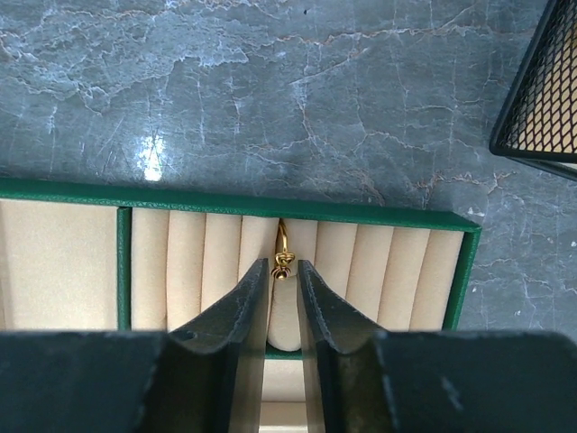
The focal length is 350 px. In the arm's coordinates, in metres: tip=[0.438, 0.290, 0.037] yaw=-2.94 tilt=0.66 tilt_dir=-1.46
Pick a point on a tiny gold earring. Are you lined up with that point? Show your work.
Tiny gold earring: pixel (283, 259)
Spot straight below the gripper: (282, 266)
Gap right in the image: about 0.001 m
Gap up in the image: about 0.004 m
Image right, in the arm's axes = (cos(yaw), sin(yaw)) = (cos(-2.94), sin(-2.94)) = (-0.980, -0.200)
Image up, in the arm's axes = (-sin(yaw), cos(yaw)) = (0.200, -0.980)
Move = gap right * image right + gap up * image up = 0.001 * (-0.980, -0.200) + 0.004 * (0.200, -0.980) = (0.000, -0.004) m
Goal = tip + move = (0.438, 0.290) + (0.000, -0.004) = (0.438, 0.286) m
Distance to move = sqrt(0.000^2 + (-0.004)^2) = 0.004 m
Lined up (within 0.02 m)? 0.004 < 0.02, so yes
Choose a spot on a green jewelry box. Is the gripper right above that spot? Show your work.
Green jewelry box: pixel (123, 198)
Spot straight below the gripper: (282, 266)
Gap right in the image: about -0.063 m
Gap up in the image: about 0.030 m
Image right, in the arm's axes = (cos(yaw), sin(yaw)) = (cos(-2.94), sin(-2.94)) = (-0.980, -0.200)
Image up, in the arm's axes = (-sin(yaw), cos(yaw)) = (0.200, -0.980)
Move = gap right * image right + gap up * image up = -0.063 * (-0.980, -0.200) + 0.030 * (0.200, -0.980) = (0.068, -0.017) m
Goal = tip + move = (0.438, 0.290) + (0.068, -0.017) = (0.506, 0.273) m
Distance to move = sqrt(0.068^2 + (-0.017)^2) = 0.070 m
Lined up (within 0.02 m)? 0.070 >= 0.02, so no
